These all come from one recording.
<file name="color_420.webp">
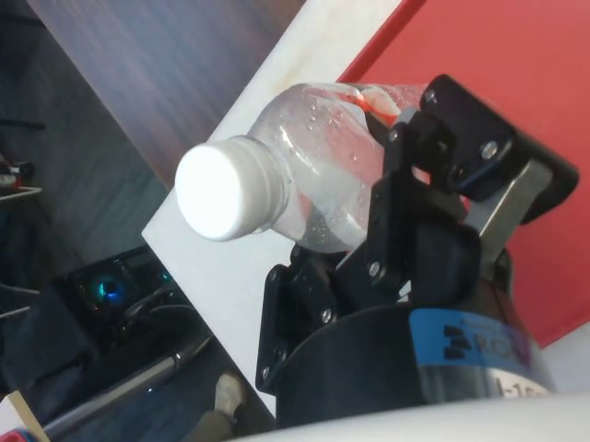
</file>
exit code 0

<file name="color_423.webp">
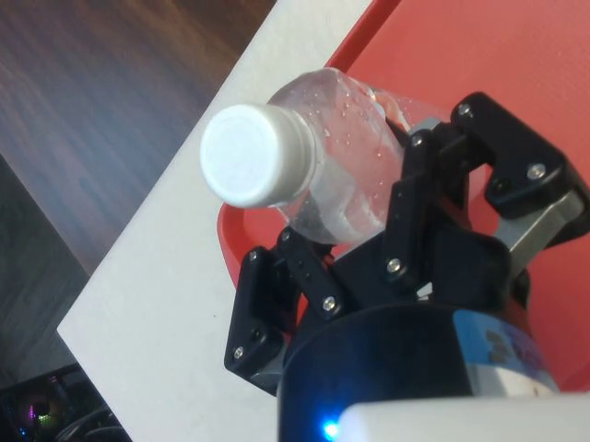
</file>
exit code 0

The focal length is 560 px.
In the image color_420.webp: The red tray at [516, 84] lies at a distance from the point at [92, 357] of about 122 centimeters.
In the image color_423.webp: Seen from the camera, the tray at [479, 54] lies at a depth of 36 centimeters.
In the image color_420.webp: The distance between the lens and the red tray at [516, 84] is 40 centimeters.
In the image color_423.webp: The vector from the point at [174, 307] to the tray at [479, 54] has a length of 32 centimeters.
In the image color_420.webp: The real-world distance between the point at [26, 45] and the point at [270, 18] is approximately 182 centimeters.
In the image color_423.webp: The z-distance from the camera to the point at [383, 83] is 39 centimeters.
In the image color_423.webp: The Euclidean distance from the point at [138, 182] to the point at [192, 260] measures 10 centimeters.
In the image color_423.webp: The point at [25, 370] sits 191 centimeters from the camera.
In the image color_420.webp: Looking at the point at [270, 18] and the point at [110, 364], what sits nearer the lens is the point at [270, 18].
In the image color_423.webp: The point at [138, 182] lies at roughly 53 centimeters from the camera.
